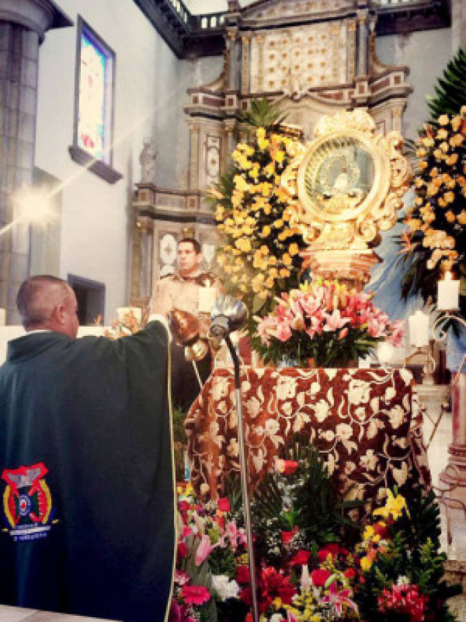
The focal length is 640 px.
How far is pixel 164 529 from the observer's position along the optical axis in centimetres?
206

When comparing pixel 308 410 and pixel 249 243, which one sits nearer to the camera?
pixel 308 410

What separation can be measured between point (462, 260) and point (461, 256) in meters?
0.03

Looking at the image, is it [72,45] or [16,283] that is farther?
[72,45]

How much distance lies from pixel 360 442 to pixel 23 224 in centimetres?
722

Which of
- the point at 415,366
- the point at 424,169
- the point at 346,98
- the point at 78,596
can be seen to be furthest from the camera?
the point at 346,98

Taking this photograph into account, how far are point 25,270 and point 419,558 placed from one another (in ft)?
23.9

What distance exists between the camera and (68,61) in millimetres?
10672

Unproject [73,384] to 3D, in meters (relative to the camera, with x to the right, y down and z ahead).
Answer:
(-0.51, 0.24, 2.04)

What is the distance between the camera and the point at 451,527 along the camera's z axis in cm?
324

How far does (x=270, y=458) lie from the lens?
2.58 metres

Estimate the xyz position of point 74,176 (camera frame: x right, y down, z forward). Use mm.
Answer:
(-2720, -2300, 10938)

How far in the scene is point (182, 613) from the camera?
2111 mm

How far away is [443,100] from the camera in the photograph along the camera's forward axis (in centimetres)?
372

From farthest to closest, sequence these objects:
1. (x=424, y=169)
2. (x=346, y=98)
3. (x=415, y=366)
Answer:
(x=346, y=98) > (x=415, y=366) > (x=424, y=169)

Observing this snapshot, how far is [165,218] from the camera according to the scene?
12938 mm

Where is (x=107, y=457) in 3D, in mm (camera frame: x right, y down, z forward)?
(-400, 467, 2031)

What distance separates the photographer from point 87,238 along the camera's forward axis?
37.5ft

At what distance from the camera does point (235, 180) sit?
406 centimetres

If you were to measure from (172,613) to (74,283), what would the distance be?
9502mm

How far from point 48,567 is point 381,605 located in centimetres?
110

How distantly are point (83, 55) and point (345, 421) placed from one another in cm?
1062

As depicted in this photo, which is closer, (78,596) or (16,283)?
(78,596)
